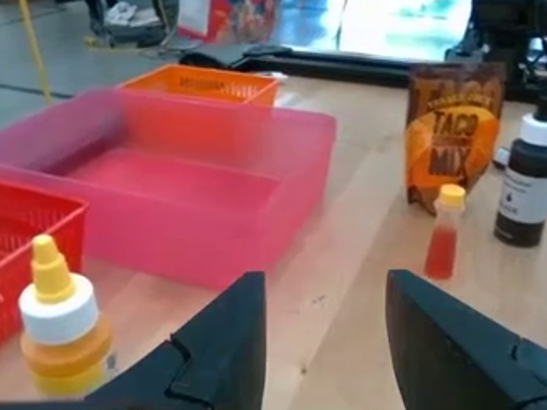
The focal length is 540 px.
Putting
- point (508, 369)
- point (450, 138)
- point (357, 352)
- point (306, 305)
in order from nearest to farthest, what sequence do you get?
point (508, 369) → point (357, 352) → point (306, 305) → point (450, 138)

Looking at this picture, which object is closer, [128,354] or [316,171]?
[128,354]

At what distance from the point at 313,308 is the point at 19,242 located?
21.4 cm

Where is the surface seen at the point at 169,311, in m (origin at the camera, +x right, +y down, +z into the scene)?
(-0.066, 0.067, 0.340)

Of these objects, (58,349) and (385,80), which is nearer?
(58,349)

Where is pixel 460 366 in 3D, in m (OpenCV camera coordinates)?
(0.025, 0.022, 0.072)

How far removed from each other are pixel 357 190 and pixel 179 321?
0.217 metres

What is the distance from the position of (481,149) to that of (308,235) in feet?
0.511

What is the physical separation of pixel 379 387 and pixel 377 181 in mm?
246

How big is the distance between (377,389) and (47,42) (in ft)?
16.314

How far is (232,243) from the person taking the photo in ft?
1.072

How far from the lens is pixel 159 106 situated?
0.526m

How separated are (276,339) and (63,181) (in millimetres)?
176

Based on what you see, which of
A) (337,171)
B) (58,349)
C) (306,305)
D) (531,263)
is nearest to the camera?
(58,349)

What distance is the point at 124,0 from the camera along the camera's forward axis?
15.441 ft

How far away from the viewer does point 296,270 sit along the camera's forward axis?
37.8 centimetres

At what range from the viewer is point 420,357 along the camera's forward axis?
0.087m

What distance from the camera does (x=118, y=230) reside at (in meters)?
0.360

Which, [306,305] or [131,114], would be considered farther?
[131,114]

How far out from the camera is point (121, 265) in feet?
1.255

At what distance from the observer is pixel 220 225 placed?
1.051 ft

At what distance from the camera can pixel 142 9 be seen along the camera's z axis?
4585mm

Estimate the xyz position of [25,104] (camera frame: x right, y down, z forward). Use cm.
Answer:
(-144.3, -58.3, 309.2)
